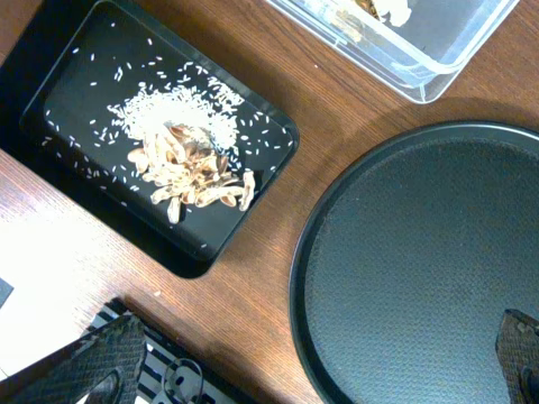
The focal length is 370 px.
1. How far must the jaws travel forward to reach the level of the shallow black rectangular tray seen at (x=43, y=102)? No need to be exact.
About 32 centimetres
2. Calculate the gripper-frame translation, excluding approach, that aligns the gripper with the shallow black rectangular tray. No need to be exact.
Left by 30 centimetres, up by 0 centimetres
